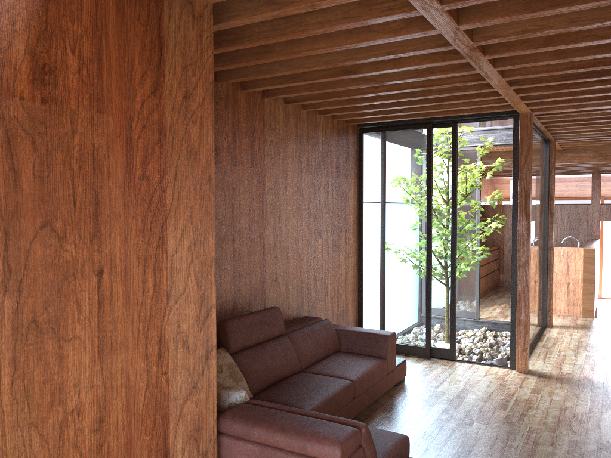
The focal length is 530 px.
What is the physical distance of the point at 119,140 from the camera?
1.78 meters

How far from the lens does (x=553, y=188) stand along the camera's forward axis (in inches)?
254

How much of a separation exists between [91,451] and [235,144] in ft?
7.77

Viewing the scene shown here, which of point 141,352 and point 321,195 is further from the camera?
point 321,195

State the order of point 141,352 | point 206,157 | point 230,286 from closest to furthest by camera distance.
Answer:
point 141,352 < point 206,157 < point 230,286

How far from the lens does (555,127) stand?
547cm

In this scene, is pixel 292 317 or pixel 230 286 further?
pixel 292 317

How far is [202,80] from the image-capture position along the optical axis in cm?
213

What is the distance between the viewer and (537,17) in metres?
2.52

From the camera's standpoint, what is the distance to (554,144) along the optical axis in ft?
21.1

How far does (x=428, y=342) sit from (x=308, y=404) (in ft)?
7.64

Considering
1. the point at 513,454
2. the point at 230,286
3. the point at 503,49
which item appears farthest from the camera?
the point at 230,286

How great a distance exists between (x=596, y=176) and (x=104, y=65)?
928 centimetres

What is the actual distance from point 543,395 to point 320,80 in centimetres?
295

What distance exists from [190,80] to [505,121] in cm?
552

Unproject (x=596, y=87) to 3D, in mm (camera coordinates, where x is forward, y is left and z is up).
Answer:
(3647, -1949, 998)

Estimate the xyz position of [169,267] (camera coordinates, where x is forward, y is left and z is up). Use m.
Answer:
(1.99, 0.55, -0.13)

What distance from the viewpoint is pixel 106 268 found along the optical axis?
1.74 m

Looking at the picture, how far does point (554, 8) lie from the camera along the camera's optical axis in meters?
2.23

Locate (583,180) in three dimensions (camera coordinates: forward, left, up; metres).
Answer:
(9.30, -4.73, 0.91)

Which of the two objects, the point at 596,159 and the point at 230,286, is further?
the point at 596,159

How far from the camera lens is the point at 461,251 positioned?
5912mm

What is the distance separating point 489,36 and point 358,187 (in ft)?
9.48
